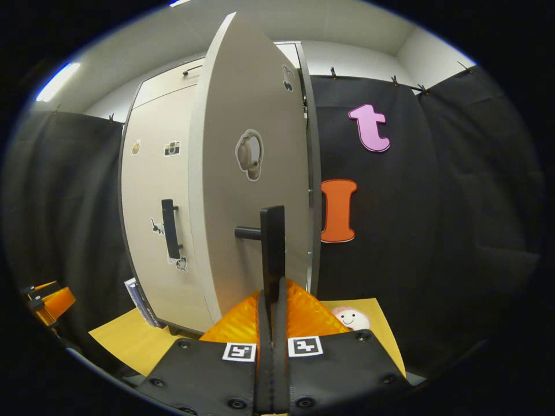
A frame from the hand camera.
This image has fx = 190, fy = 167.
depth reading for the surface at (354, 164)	0.598 m
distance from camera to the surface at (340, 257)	0.633 m
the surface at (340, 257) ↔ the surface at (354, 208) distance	0.209 m
